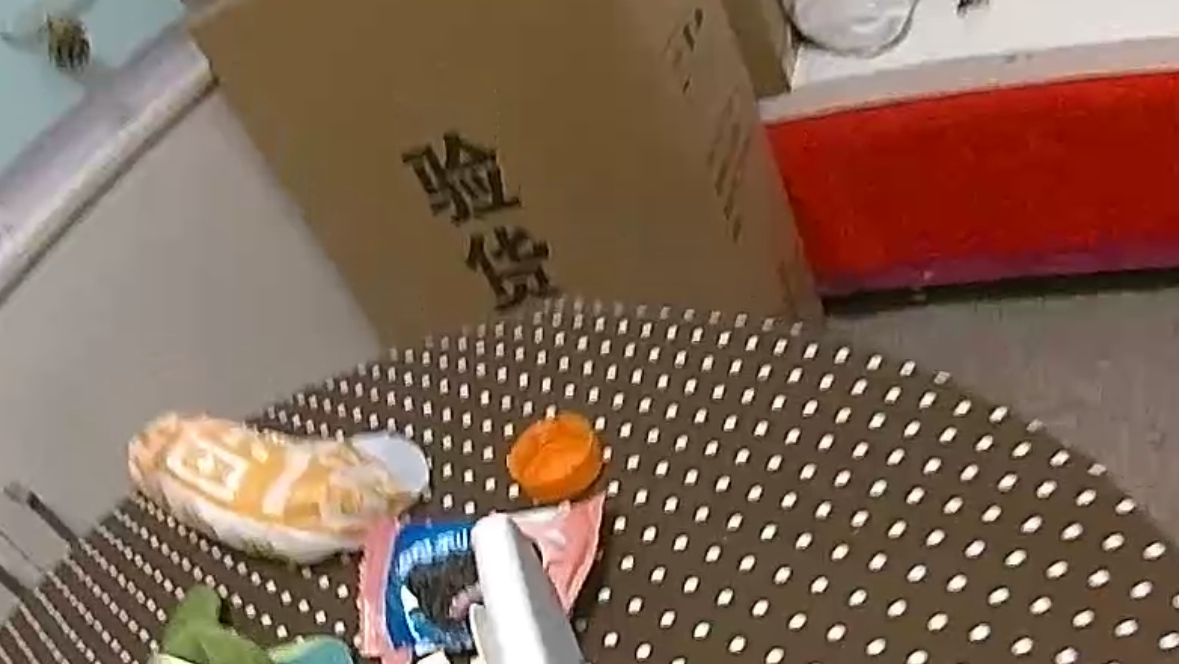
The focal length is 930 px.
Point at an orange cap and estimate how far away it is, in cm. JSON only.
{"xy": [554, 459], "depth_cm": 30.3}
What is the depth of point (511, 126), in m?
0.85
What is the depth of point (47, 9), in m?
0.80
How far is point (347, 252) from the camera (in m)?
1.04
